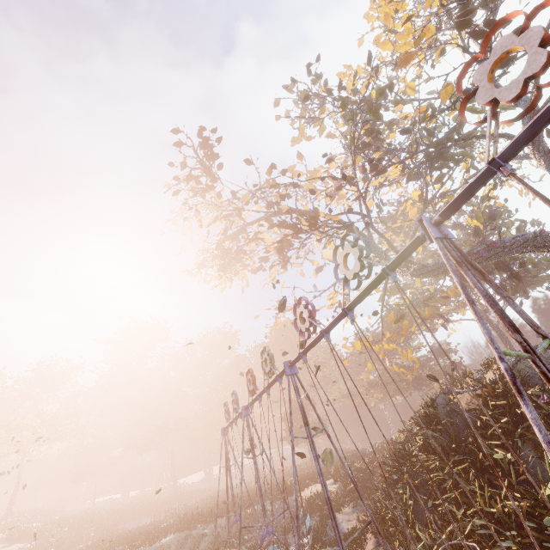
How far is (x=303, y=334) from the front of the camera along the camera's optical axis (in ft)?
25.5

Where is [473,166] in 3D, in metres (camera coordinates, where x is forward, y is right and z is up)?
(15.12, 10.89, 5.98)

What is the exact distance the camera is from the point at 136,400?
5831 centimetres

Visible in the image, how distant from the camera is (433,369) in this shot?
40.2 m

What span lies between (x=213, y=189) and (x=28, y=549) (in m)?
47.5

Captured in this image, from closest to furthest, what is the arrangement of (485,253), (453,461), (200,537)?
(453,461), (485,253), (200,537)

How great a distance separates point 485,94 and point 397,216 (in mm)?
42611

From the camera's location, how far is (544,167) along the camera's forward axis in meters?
15.5

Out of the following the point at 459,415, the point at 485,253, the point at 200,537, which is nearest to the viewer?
the point at 459,415

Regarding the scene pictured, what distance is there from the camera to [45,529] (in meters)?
37.9

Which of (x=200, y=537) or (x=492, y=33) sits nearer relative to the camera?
(x=492, y=33)

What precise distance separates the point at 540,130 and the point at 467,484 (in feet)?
35.3

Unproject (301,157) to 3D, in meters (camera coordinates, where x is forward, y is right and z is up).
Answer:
(20.08, 1.91, 8.56)

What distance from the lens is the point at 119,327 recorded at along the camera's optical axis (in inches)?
2810

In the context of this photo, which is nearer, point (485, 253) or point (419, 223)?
point (419, 223)

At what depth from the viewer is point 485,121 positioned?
133 inches

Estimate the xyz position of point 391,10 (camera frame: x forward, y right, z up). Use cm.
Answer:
(2253, 954, 2165)

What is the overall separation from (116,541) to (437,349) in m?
45.1

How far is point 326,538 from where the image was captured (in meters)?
13.0

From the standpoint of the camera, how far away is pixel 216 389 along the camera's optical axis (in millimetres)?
64438

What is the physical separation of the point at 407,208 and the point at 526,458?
1792 centimetres

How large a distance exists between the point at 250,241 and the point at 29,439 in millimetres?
57852
